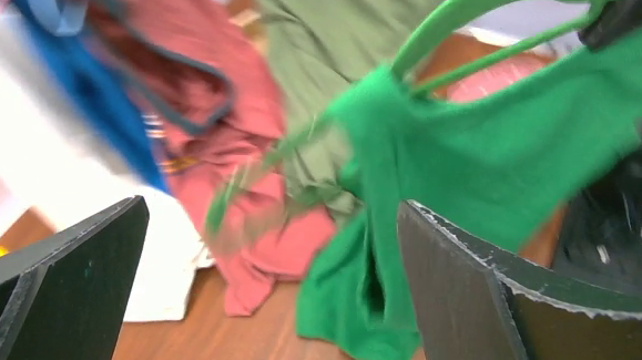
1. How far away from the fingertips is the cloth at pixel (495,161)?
I estimate 23.1 cm.
